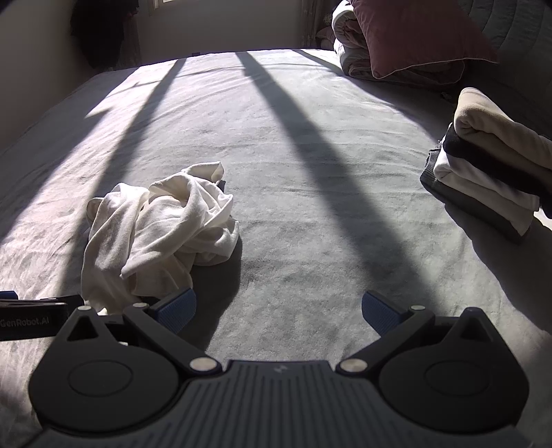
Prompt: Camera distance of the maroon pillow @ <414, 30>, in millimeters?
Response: 480 mm

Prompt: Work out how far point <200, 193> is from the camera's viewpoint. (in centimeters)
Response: 24.3 cm

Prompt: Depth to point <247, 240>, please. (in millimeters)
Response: 269 mm

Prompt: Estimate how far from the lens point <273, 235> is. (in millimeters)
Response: 274 mm

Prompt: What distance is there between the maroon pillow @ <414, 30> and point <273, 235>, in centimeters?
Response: 71.3 cm

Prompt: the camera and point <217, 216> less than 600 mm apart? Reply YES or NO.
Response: YES

